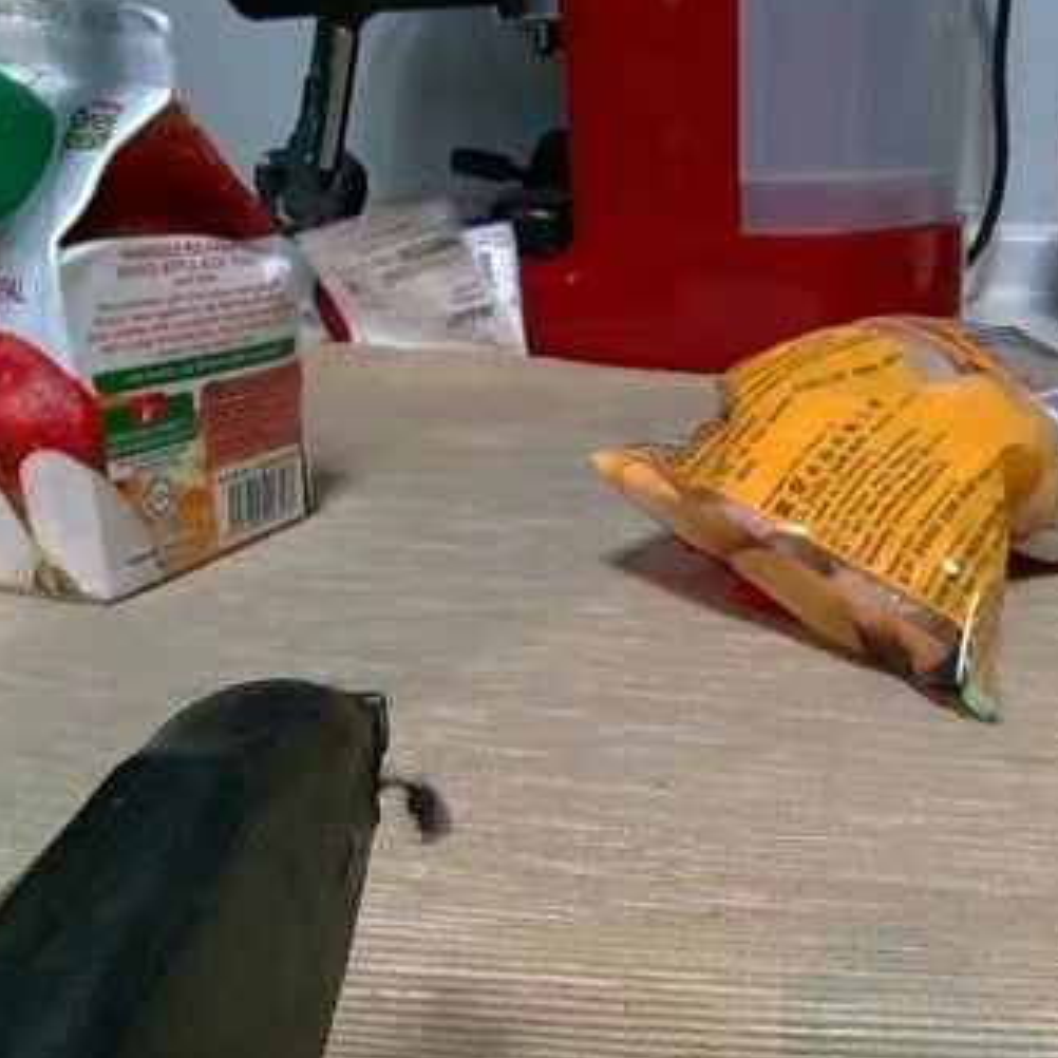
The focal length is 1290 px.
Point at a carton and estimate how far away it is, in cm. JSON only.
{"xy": [68, 302], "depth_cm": 23.9}
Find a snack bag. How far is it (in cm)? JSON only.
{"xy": [888, 479], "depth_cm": 22.9}
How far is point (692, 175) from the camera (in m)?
0.460
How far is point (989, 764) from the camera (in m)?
0.191
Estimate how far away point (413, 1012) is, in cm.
15.0
